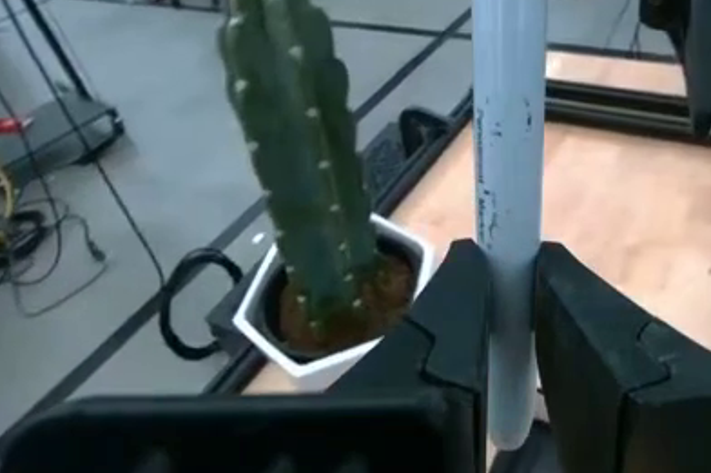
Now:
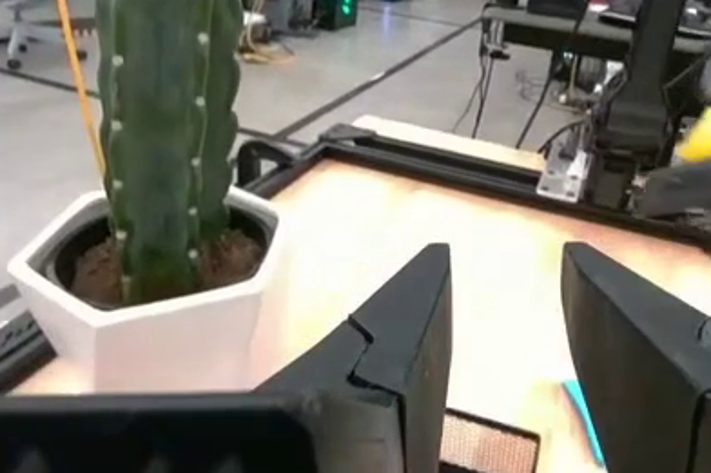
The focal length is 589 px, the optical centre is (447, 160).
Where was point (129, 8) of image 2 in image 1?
[264, 156]
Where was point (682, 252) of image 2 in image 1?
out of view
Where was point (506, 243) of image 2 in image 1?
[659, 192]
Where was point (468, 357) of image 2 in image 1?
hidden
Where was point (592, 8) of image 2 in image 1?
out of view
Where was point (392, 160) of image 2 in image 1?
hidden
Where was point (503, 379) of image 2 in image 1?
hidden
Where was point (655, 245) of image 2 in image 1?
out of view
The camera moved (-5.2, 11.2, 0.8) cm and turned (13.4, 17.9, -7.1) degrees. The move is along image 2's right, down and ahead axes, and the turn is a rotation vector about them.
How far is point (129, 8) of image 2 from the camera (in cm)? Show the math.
Same point in image 1: (264, 156)
Lens distortion: small
Corrected for the turn = (264, 156) rotated by (-13.4, -17.9, 7.1) degrees = (17, 268)
Shift in y = 268 - 8 = 260 px
Pixels from centre = 268 - 160 = 108 px
Depth = (focal length * move down - pixels from centre * move ahead) / shift = (589 * 11.2 - 108 * 0.8) / 260 = (6596.8 - 86.4) / 260 = 6510.4 / 260 = 25.0 cm
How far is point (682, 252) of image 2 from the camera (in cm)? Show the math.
Same point in image 1: out of view, so can't triangulate
Depth by eye ~ 66.1 cm
